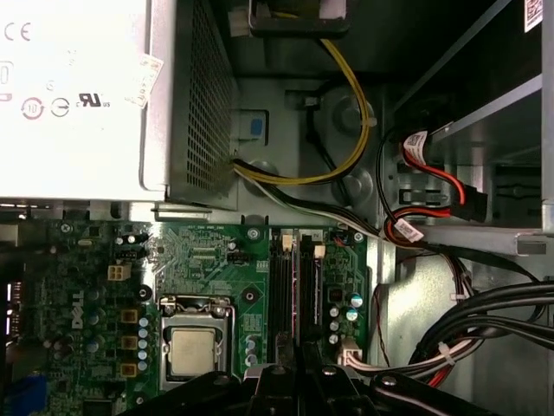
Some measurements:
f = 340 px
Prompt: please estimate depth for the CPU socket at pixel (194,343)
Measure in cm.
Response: 23.2 cm

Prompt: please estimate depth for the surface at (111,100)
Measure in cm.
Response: 9.8 cm

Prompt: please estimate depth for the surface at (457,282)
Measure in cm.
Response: 19.9 cm

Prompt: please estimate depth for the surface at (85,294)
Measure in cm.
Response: 23.9 cm

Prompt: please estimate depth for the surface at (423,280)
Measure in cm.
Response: 25.0 cm

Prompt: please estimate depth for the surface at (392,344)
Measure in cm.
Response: 24.8 cm

